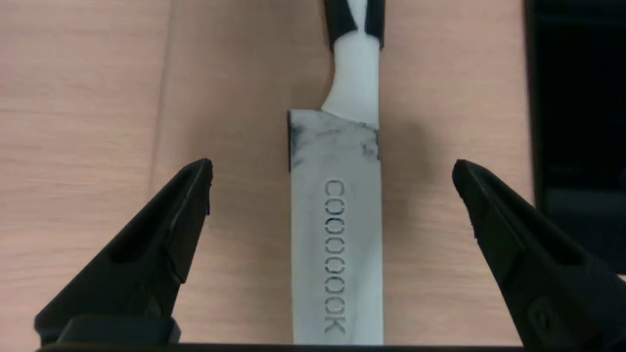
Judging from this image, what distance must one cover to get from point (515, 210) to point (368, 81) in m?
0.094

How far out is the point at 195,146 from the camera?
0.172 meters

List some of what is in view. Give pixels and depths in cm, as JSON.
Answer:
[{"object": "knife", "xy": [333, 235], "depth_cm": 14.8}]

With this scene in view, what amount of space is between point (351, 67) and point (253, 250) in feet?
0.343

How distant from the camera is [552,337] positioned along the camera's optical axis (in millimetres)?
73

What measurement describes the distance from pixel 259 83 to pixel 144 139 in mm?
70

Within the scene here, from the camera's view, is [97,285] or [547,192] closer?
[97,285]

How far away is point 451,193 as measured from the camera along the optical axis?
0.545 feet

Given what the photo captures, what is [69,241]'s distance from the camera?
0.163m

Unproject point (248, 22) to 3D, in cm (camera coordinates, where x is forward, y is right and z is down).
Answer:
(18.7, -3.6, -9.0)

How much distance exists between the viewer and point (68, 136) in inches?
6.85

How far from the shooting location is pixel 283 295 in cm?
15.7

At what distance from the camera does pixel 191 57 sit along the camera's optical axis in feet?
0.600

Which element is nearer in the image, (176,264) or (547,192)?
(176,264)

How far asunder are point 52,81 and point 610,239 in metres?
0.314

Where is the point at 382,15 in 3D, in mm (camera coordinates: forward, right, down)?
(168, 38, -85)

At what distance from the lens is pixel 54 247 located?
0.533 feet

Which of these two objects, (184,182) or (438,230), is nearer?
(184,182)
